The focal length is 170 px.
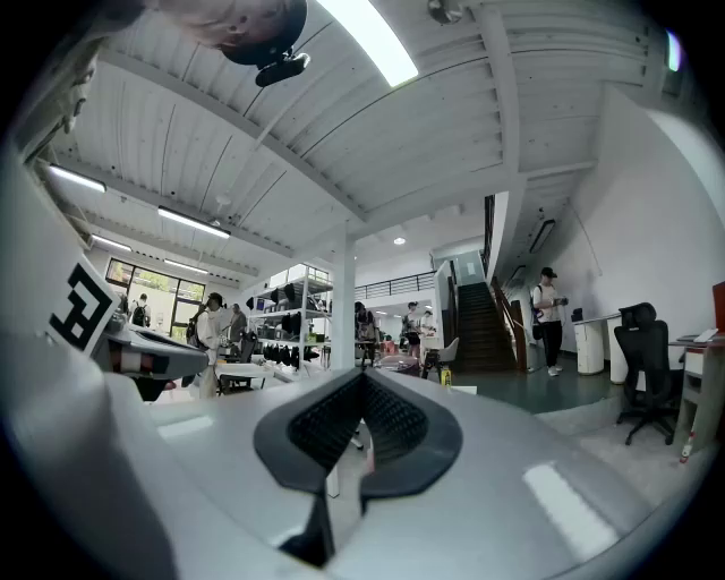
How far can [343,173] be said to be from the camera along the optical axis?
1.734m

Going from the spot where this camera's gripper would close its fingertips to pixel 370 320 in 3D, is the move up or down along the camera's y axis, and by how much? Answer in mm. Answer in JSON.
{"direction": "down", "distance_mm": 719}

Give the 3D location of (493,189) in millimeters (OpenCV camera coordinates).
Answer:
(1428, -1091, 1530)

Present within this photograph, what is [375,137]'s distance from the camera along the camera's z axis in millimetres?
1310

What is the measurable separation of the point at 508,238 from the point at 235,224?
483.0cm

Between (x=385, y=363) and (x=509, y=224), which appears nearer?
(x=385, y=363)

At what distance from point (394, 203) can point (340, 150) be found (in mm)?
976

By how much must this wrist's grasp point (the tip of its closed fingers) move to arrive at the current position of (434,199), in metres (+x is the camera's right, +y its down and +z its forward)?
(0.787, -1.058, 1.699)

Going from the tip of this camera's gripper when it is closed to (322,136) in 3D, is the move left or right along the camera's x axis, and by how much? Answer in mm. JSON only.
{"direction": "left", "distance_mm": 424}

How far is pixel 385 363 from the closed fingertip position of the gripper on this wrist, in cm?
85.7

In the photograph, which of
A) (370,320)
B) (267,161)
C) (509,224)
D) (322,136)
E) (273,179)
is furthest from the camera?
(370,320)

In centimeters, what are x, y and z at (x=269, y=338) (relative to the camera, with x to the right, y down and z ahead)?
(-165.4, 88.4, 254.3)

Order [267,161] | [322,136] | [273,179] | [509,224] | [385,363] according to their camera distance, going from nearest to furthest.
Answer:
[385,363] < [322,136] < [267,161] < [273,179] < [509,224]

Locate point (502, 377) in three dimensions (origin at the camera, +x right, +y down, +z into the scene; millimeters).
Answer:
(2230, 1538, 2183)

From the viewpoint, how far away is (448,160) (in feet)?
4.900

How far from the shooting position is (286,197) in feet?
6.625

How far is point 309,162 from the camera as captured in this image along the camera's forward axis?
1550mm

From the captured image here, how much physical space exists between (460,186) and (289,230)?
267.3 centimetres

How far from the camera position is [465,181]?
1.614 meters

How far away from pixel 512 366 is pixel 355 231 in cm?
370.5

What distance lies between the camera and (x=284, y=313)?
7.016ft

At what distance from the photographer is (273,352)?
2.048 meters

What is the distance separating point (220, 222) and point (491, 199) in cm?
511.8

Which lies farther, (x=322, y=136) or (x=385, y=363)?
(x=322, y=136)

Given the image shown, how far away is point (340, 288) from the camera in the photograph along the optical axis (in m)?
2.299

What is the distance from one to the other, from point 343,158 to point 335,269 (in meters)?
1.444

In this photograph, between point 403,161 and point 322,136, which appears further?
point 403,161
